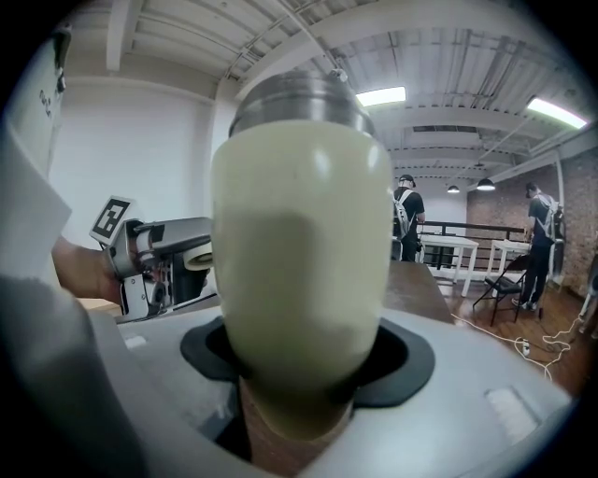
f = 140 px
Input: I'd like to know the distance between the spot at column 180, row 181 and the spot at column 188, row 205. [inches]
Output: 11.0in
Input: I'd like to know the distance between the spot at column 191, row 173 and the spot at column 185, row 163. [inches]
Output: 4.9in
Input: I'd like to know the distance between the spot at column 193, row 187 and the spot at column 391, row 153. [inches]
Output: 189.1in
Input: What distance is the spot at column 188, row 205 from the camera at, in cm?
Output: 129.8cm
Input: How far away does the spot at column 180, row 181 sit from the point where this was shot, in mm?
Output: 1186mm
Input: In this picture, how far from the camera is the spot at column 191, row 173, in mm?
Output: 1260mm
